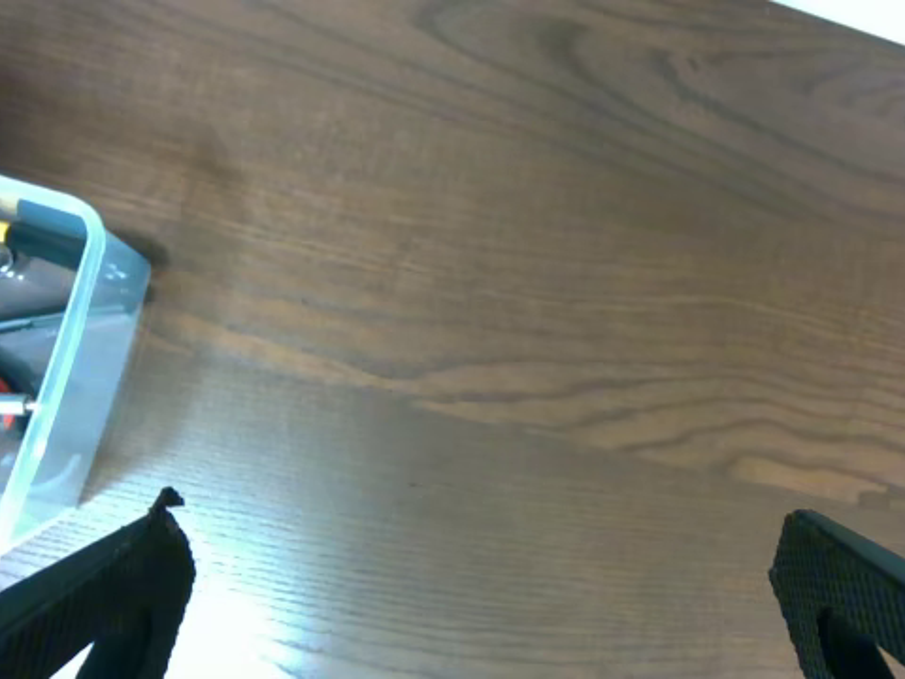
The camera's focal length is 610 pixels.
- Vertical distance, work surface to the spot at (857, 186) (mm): 0
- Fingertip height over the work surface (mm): 307
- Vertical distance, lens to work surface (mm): 404
